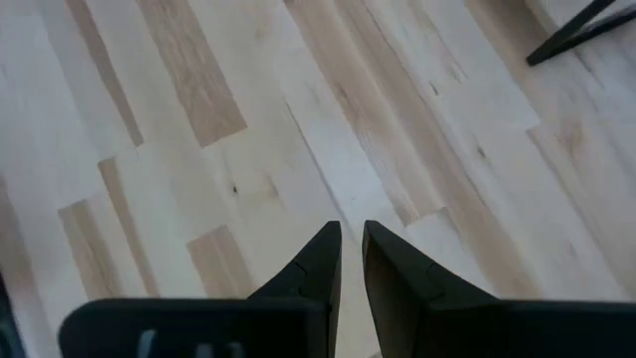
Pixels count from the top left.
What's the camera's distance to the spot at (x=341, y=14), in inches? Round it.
13

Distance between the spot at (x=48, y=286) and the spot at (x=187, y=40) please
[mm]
252

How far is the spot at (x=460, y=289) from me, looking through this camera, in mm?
62

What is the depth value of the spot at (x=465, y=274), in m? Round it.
0.28

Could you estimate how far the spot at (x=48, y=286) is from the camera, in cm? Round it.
27

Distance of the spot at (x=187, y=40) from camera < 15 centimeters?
No.

